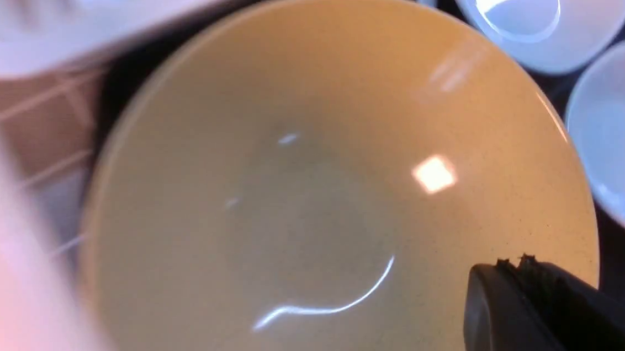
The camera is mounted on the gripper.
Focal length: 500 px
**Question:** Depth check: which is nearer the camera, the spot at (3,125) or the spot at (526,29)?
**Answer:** The spot at (3,125).

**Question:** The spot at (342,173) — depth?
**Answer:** 11.5 inches.

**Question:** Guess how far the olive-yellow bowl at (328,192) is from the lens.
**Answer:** 11.4 inches.

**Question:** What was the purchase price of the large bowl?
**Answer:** The photo cannot show its price.

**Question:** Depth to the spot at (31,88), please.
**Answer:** 10.3 inches.

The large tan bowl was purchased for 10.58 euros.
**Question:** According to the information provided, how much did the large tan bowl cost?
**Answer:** The large tan bowl cost 10.58 euros.

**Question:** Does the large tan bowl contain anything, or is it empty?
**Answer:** The large tan bowl appears to be empty.

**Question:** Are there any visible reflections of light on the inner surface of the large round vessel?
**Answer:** Yes, bright reflections of light are visible on its glossy inner surface.

